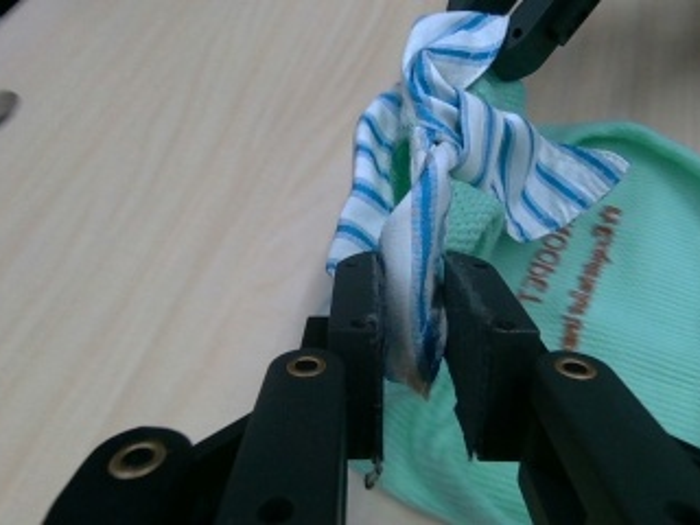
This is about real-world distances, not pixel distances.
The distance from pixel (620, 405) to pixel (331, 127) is 0.227 metres.
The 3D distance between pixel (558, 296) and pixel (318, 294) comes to 0.100 metres.
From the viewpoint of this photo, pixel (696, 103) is 0.217 metres away.
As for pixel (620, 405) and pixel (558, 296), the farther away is pixel (558, 296).
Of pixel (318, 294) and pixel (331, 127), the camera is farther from pixel (331, 127).
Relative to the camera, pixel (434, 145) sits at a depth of 0.109 metres.
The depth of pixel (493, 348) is 0.073 metres.
